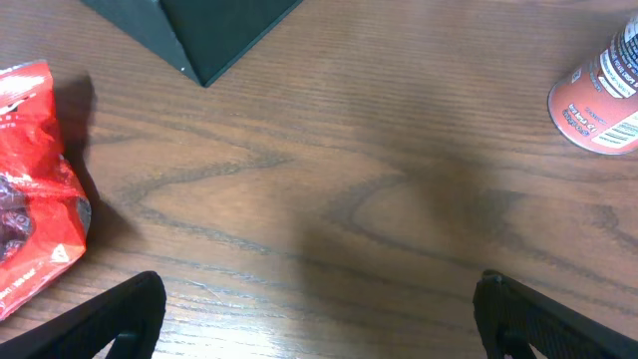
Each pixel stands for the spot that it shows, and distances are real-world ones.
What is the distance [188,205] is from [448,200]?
0.170 meters

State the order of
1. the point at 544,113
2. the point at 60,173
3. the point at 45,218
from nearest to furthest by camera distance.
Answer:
the point at 45,218 → the point at 60,173 → the point at 544,113

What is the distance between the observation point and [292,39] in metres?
0.264

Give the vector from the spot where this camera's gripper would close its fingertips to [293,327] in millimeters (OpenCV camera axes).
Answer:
(-13, 51, 90)

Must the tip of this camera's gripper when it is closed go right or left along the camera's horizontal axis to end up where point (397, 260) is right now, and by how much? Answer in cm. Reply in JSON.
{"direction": "right", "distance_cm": 5.0}

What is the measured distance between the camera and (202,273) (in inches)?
7.72

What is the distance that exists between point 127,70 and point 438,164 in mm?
246

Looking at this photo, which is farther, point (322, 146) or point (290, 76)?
point (290, 76)

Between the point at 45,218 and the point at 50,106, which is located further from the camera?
the point at 50,106

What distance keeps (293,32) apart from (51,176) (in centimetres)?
19.9

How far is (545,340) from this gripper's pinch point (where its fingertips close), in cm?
5.6

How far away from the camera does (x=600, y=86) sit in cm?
19.5

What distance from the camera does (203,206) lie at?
0.211 metres

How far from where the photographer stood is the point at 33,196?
18.8 cm

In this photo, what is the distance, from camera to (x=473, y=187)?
0.706 feet

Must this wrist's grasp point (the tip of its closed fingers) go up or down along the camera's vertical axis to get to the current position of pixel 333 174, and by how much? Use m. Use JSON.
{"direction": "up", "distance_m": 0.038}

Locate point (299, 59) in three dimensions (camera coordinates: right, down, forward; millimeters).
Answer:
(-13, -94, 256)

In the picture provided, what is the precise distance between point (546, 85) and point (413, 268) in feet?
0.588

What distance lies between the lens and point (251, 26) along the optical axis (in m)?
0.248

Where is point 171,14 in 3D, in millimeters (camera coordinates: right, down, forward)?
(-83, -95, 186)

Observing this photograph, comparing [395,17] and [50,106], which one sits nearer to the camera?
[50,106]

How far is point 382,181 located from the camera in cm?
21.7

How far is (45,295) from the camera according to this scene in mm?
192

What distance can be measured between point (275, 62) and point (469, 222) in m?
0.183

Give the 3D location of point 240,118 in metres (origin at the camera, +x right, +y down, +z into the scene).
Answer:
(-0.055, -0.044, 0.236)

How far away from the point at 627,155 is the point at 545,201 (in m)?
0.073

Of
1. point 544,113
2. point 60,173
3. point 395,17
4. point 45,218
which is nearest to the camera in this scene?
point 45,218
